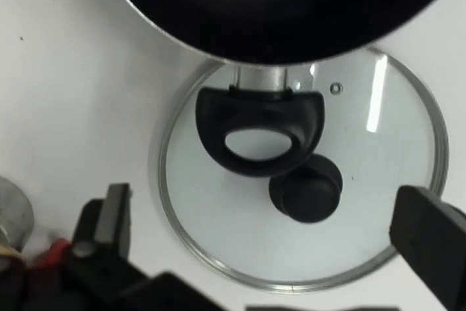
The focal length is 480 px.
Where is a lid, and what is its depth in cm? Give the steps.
Location: (382, 147)
Opposite edges: (159, 185), (447, 161)
Apparent size = sqrt((447 - 159)^2 + (185 - 161)^2) = 289 px
Actual size: about 25.4 cm
Distance from the camera = focal length * actual size / apparent size = 480 * 25.4 / 289 = 42.2 cm
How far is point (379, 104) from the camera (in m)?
0.406
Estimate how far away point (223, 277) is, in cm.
47.7
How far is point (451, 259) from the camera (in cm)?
13.0
